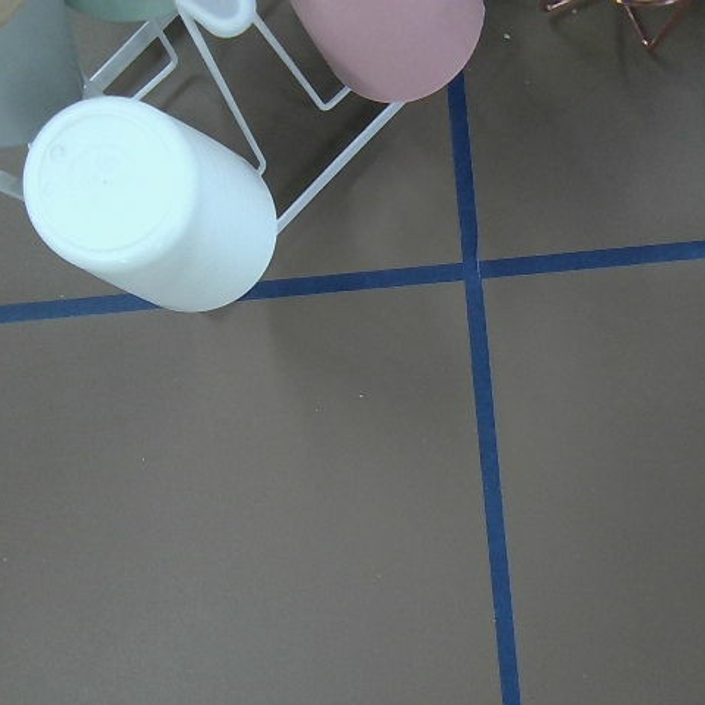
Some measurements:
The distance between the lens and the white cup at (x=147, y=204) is 22.2 centimeters.
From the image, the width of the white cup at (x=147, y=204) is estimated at 6.0 centimeters.
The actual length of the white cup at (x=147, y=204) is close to 9.8 centimeters.
